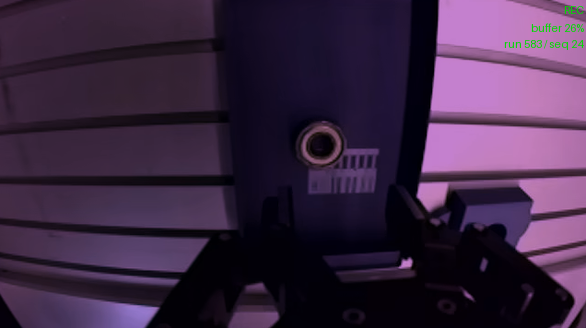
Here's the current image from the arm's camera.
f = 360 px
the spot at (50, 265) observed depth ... 29.8 cm
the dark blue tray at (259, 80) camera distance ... 22.2 cm
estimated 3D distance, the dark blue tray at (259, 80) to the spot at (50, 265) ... 29.5 cm
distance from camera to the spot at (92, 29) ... 20.4 cm
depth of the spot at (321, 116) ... 23.5 cm
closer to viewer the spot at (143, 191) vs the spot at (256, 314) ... the spot at (143, 191)
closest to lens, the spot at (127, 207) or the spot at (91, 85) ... the spot at (91, 85)
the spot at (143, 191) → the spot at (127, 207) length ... 2.5 cm
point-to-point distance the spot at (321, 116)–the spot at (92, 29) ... 17.2 cm
